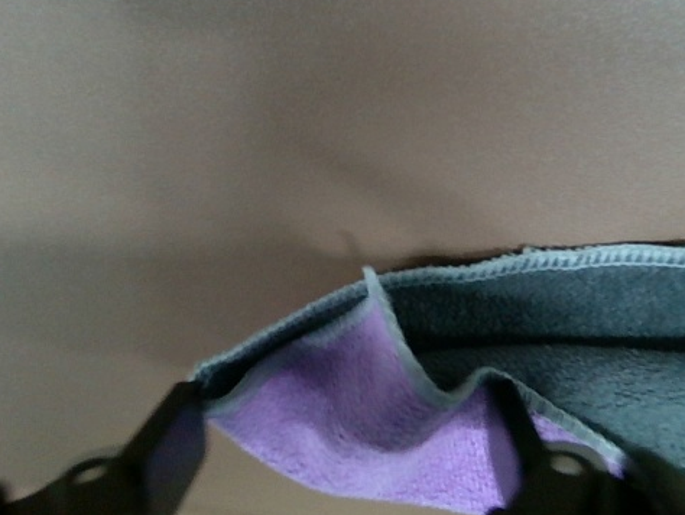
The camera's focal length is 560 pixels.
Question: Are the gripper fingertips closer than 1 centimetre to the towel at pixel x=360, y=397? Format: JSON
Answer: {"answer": false}

